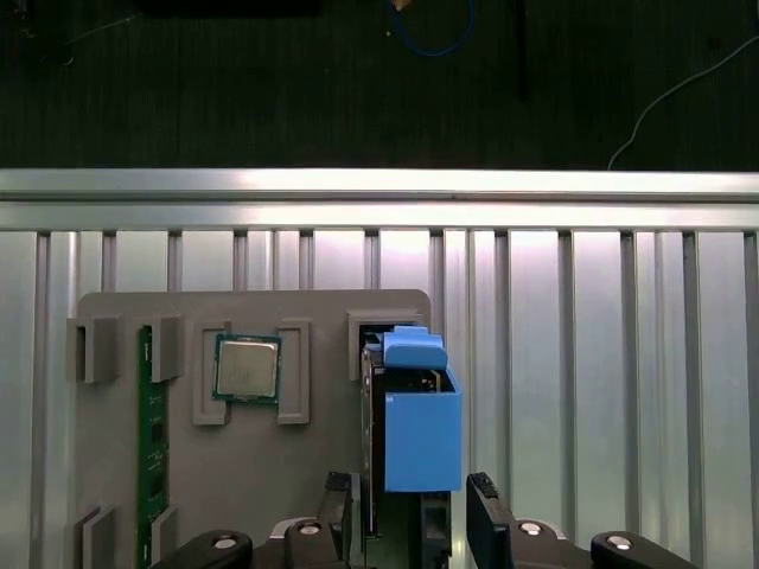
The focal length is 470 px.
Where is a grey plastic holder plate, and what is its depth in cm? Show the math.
Location: (249, 465)
Opposite edges: (248, 292), (251, 535)
Span in the image = √((251 - 248)² + (535 - 292)²) = 243 px
Real span ≈ 14.1 cm
Depth = focal length · real span / span in the image = 470 · 14.1 / 243 = 27.3 cm
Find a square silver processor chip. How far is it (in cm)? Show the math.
Location: (246, 360)
Opposite edges: (245, 398), (248, 336)
Span in the image = √((248 - 245)² + (398 - 336)²) = 62 px
Real span ≈ 3.4 cm
Depth = focal length · real span / span in the image = 470 · 3.4 / 62 = 25.8 cm
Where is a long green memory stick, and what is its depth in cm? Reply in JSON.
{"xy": [151, 394], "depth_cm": 25.2}
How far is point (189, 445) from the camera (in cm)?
26.9
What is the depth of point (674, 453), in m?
0.283
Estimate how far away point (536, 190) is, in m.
0.286
